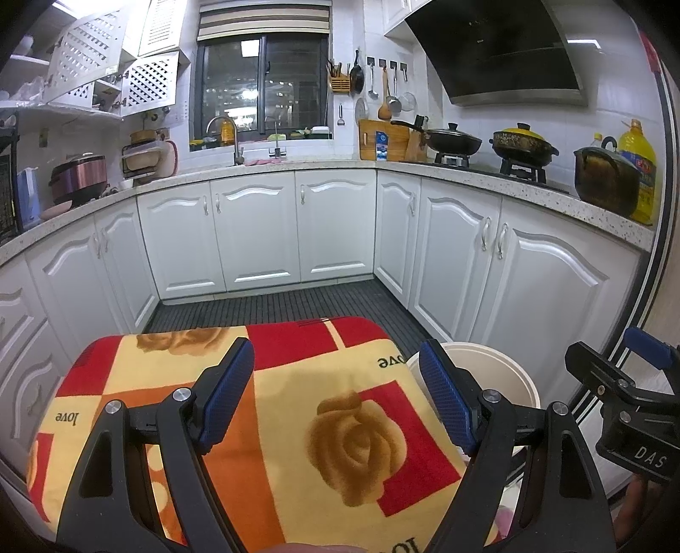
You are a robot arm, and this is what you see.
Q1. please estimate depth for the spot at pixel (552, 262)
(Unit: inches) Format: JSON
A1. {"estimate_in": 18.8}

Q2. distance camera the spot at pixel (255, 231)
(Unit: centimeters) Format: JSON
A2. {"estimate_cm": 136.7}

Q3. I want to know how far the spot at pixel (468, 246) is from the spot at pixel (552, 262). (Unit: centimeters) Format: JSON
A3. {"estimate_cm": 33.6}

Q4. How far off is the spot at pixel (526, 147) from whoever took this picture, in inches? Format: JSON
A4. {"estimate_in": 25.5}

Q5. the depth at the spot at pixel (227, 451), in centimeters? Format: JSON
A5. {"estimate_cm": 21.4}

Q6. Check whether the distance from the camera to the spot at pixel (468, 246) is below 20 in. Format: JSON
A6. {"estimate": false}

